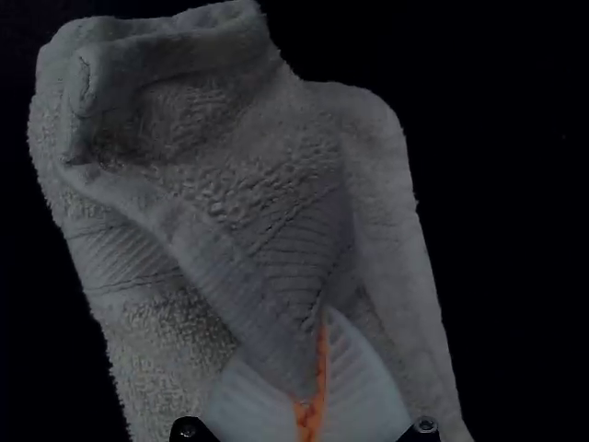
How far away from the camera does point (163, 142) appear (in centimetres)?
12.9

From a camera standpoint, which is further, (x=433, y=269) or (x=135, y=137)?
(x=433, y=269)

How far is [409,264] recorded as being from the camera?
18.5 centimetres

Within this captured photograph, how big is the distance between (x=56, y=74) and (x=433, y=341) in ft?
0.511

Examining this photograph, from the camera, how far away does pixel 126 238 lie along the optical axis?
0.121 m

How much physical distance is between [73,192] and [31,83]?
0.357 feet

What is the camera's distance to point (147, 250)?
12.2 cm

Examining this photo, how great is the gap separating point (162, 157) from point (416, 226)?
0.103 metres

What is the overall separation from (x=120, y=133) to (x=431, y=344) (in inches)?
5.04

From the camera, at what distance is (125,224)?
120 mm

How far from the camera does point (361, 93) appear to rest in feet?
0.636

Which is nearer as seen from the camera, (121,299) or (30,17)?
(121,299)

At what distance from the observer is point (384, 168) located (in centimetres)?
19.2

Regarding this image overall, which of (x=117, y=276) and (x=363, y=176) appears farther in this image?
(x=363, y=176)

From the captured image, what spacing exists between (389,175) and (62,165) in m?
0.121

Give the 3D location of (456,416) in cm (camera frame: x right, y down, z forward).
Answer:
(5.7, 6.9, 17.0)

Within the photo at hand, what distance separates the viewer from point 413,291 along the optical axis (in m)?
0.182

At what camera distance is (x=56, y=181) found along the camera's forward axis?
0.394 ft

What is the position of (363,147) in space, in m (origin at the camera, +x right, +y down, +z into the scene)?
(0.023, -0.031, 0.191)

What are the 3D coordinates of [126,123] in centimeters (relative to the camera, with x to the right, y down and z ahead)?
(-4.6, -2.8, 12.4)
